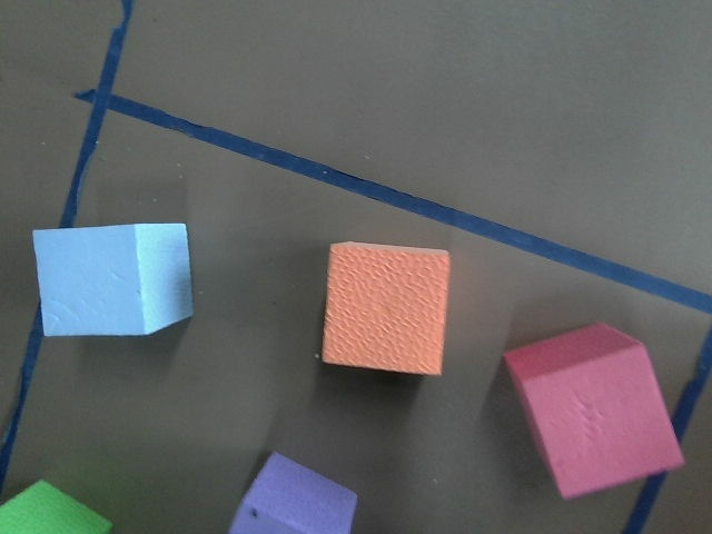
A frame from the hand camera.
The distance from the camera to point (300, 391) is 12.9 inches.
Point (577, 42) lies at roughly 11.4 inches from the camera.
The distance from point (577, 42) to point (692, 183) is 4.0 inches.
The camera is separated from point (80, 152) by 13.3 inches.
